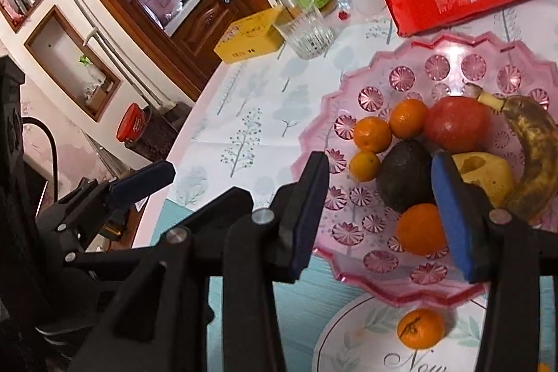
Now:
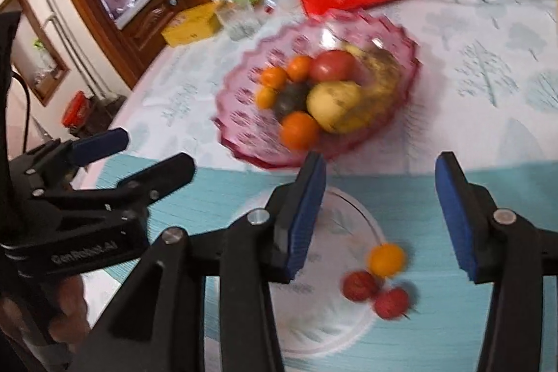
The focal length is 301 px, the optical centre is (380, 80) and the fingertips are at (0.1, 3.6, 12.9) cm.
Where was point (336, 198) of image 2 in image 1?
[468, 303]
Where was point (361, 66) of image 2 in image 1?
[503, 126]
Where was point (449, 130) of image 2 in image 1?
out of view
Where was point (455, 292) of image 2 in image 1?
out of view
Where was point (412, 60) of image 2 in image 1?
out of view
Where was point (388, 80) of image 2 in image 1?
[551, 161]
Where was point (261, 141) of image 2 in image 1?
[365, 234]
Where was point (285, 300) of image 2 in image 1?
out of view
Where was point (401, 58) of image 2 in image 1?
out of view
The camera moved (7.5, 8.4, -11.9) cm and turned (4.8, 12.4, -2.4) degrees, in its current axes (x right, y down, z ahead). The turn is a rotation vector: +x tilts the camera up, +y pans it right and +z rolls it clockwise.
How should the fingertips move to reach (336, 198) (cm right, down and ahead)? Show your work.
Match in image 1: (468, 303)
Lens distortion: too large to triangulate
Estimated depth ≈ 31.6 cm
Right of the camera ≈ -4.9 cm
Down from the camera ≈ 13.2 cm
From the fingertips = (right, down, depth) - fingertips = (-4.9, 13.2, 31.6) - (0.1, 3.6, 12.9) = (-5.0, 9.6, 18.7) cm
If I closed now, would that point be between the fingertips? no
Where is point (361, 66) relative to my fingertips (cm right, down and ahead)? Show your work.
Match in image 1: (503, 126)
Lens distortion: small
Corrected for the turn = (503, 126) rotated by (-4.8, -12.4, 2.4) degrees = (431, 152)
Shift in y = 152 - 66 = 86 px
Pixels from centre = 152 - 80 = 72 px
Depth = (focal length * move down - pixels from centre * move ahead) / shift = (301 * 8.4 - 72 * (-11.9)) / 86 = (2528.4 - (-856.8)) / 86 = 3385.2 / 86 = 39.4 cm
Right of the camera = (x - centre x) * depth / focal length = (361 - 380) * 39.4 / 301 = -2.5 cm
Down from the camera = (y - centre y) * depth / focal length = (66 - 80) * 39.4 / 301 = -1.8 cm
From the fingertips = (right, down, depth) - fingertips = (-2.5, -1.8, 39.4) - (0.1, 3.6, 12.9) = (-2.6, -5.4, 26.5) cm
If I closed now, would that point be between the fingertips? no
